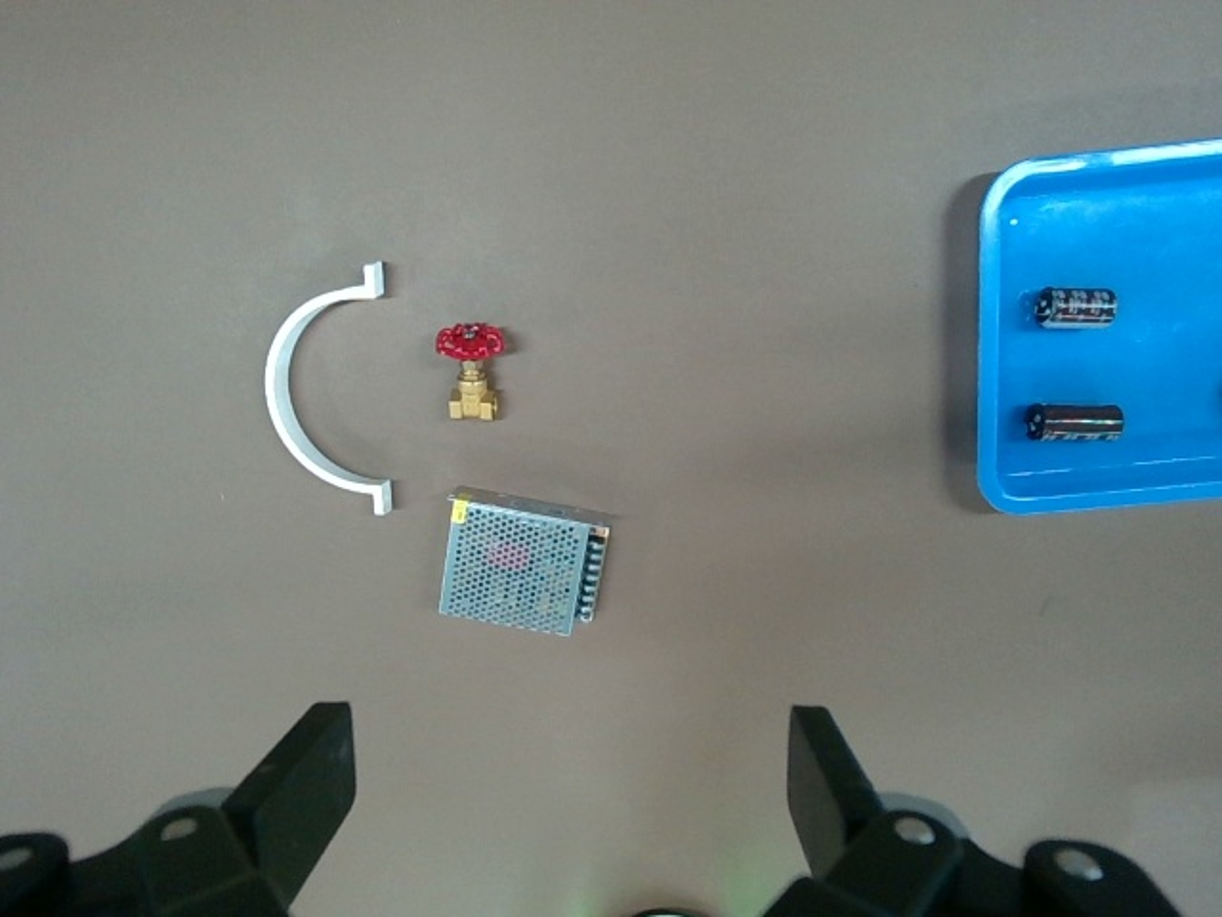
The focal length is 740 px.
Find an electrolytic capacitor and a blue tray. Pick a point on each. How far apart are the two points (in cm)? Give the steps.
Electrolytic capacitor: pixel (1051, 421), depth ≈ 56.4 cm
Blue tray: pixel (1127, 220), depth ≈ 55.5 cm
Offset across the image ≈ 16.0 cm
Depth offset = 56.4 − 55.5 = 0.9 cm
Total distance = √(offset across the image² + depth offset²) = √(16.0² + 0.9²) = 16.0 cm
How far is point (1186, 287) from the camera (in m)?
0.565
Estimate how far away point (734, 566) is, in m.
0.627
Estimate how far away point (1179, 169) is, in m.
0.528
